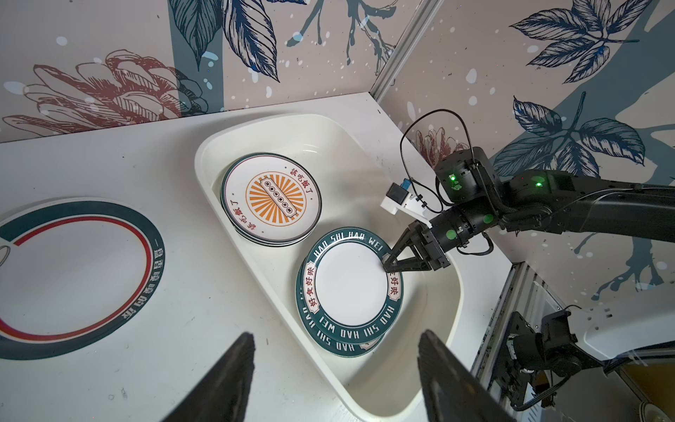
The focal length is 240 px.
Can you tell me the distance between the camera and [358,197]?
0.552 m

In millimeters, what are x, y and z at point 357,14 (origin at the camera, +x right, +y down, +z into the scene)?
(52, -437, 580)

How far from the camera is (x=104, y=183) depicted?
0.353m

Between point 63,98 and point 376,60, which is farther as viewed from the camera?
point 376,60

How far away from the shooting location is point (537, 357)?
1.555 feet

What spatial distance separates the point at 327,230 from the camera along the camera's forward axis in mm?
480

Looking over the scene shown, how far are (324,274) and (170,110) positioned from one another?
0.416m

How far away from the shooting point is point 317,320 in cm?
37.6

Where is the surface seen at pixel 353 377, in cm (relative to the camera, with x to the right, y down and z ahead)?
(2.7, 24.9, 36.7)

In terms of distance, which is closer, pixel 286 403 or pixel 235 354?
pixel 235 354

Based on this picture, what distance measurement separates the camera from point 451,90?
71.7cm

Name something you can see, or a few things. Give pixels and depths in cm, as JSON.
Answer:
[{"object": "plastic bin", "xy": [215, 146], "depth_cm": 37.4}, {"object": "green-and-red ringed plate", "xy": [73, 273], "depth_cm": 28.8}]

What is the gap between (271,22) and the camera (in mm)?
464

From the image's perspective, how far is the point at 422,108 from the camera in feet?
2.628

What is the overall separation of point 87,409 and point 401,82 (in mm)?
962

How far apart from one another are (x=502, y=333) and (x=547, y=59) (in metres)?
0.599

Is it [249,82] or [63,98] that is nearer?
[63,98]
